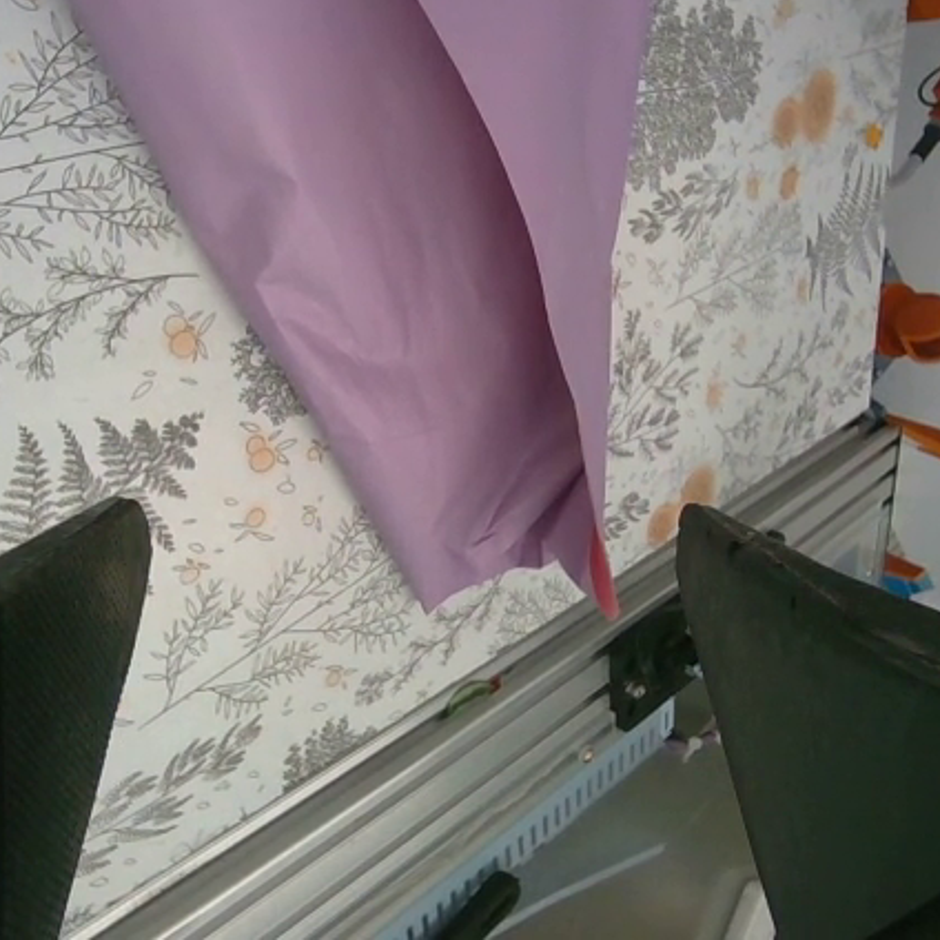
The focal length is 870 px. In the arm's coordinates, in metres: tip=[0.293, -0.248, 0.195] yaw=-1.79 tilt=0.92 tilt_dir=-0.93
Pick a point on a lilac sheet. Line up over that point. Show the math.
Lilac sheet: pixel (373, 74)
Going straight down, the gripper lands at: (52, 375)
Error right in the image ≈ 0.102 m
Error up in the image ≈ 0.099 m
Image right, in the arm's axes = (cos(yaw), sin(yaw)) = (cos(-1.79), sin(-1.79)) = (-0.217, -0.976)
Image up, in the arm's axes = (-sin(yaw), cos(yaw)) = (0.976, -0.217)
Move = error right * image right + error up * image up = 0.102 * (-0.217, -0.976) + 0.099 * (0.976, -0.217) = (0.074, -0.121) m
Target = tip + move = (0.293, -0.248) + (0.074, -0.121) = (0.367, -0.369) m
Distance to move = sqrt(0.074^2 + (-0.121)^2) = 0.142 m
Lined up before moving (within 0.02 m)? 0.142 >= 0.02, so no
